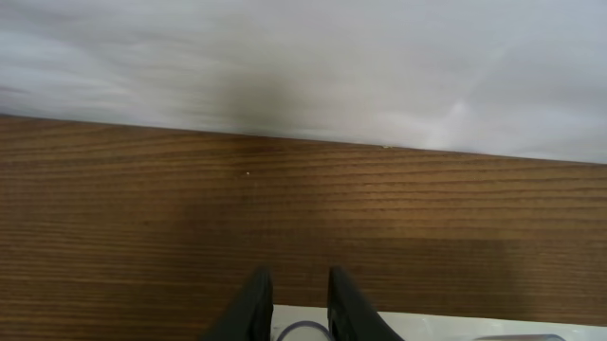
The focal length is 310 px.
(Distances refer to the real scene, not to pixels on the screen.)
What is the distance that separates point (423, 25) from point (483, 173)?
0.147 meters

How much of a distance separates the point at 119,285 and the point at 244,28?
0.180 metres

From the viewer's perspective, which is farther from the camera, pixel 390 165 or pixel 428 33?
pixel 390 165

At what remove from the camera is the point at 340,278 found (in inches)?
3.48

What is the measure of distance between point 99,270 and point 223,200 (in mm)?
93

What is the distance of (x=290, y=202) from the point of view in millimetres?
230

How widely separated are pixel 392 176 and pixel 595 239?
0.166 metres

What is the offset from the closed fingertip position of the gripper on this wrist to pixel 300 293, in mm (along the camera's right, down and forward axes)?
(1, 44, 104)

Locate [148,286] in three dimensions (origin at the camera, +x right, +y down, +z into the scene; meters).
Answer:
(-0.098, 0.075, 0.200)

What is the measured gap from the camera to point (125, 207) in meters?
0.225

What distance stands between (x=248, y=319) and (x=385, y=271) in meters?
0.164

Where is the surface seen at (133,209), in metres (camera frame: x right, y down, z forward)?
(-0.121, 0.028, 0.225)

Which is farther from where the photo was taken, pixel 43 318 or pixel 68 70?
pixel 68 70

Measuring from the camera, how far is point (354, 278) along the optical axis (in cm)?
20.7

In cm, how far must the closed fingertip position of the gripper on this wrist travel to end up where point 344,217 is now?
13.5

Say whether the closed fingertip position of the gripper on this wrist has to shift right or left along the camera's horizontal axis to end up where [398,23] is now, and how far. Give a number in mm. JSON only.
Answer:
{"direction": "right", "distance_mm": 56}

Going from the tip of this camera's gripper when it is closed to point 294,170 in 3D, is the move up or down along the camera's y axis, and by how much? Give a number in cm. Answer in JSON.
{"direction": "up", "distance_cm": 3.6}

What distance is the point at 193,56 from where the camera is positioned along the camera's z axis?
194 millimetres

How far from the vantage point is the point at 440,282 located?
0.210m

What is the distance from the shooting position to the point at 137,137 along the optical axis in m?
0.253

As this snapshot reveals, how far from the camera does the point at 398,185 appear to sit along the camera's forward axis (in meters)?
0.243

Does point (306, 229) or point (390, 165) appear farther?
point (390, 165)

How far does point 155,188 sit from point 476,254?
24.4 cm

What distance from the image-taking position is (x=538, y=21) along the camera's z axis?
16.6cm

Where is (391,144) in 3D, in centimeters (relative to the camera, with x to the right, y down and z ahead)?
(7.9, -2.3, 25.9)
